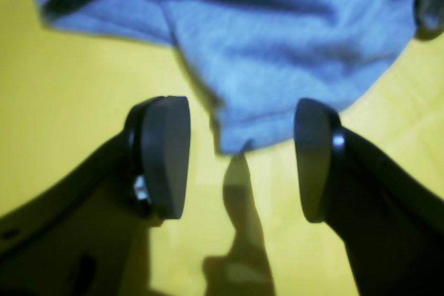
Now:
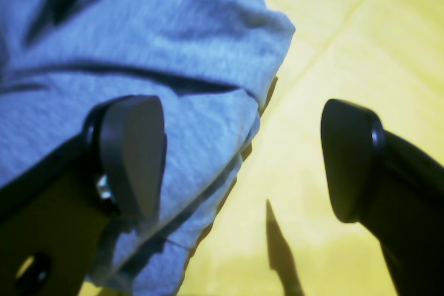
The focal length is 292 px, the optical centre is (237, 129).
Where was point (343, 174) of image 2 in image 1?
on the gripper
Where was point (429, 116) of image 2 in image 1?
out of view
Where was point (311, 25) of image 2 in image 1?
[408, 85]
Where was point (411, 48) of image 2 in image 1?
out of view
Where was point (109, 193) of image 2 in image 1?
on the gripper
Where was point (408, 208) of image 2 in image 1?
on the gripper
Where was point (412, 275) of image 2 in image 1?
on the gripper
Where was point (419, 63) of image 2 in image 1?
out of view
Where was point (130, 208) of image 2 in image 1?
on the gripper
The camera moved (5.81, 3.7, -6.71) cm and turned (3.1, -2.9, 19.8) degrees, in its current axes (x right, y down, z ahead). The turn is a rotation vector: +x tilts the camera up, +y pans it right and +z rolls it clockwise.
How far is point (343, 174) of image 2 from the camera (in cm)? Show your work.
Same point in image 1: it moves with the camera, so can't triangulate
Depth ≈ 9.0 cm
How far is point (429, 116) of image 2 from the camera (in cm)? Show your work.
Same point in image 1: out of view, so can't triangulate
Depth ≈ 29.9 cm
